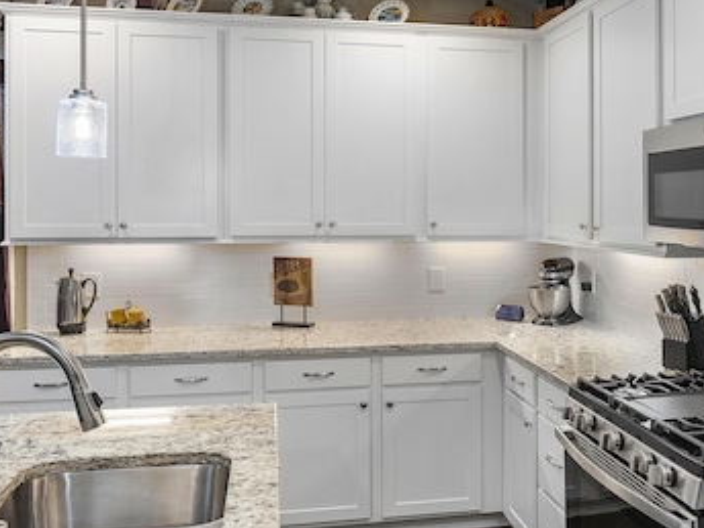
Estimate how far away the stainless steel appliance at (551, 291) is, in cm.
405.1
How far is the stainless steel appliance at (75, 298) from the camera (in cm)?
373.4
